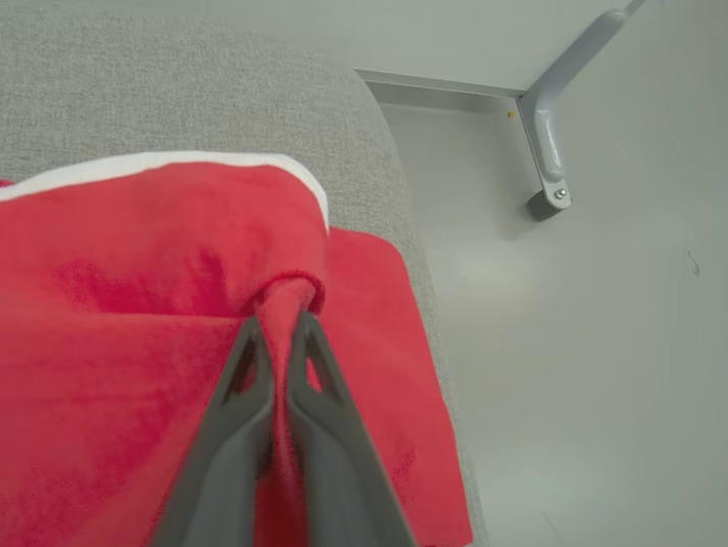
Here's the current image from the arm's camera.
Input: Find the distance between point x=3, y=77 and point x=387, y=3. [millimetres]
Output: 564 millimetres.
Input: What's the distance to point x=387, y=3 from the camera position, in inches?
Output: 27.0 inches.
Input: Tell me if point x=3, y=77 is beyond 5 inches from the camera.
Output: Yes.
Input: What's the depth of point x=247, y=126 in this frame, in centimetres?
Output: 28.2 centimetres.
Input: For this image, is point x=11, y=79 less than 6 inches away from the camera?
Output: No.
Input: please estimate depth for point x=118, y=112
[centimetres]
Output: 24.7 centimetres.
